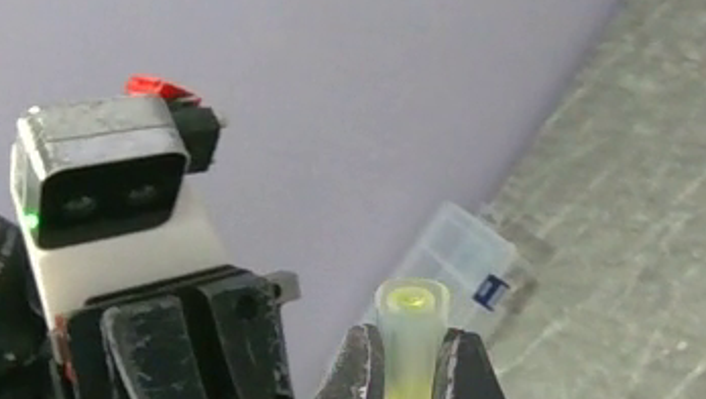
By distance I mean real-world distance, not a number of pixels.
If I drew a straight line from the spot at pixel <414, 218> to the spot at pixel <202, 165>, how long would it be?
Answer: 23.1 inches
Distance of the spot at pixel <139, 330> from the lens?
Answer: 10.3 inches
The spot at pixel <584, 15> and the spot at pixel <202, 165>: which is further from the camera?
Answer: the spot at pixel <584, 15>
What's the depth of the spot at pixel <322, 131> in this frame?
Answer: 31.8 inches
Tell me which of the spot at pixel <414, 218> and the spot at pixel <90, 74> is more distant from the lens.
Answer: the spot at pixel <414, 218>
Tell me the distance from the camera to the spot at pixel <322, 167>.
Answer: 32.1 inches
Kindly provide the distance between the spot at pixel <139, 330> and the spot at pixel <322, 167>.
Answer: 22.0 inches
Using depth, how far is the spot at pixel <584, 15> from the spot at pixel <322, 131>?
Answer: 11.6 inches
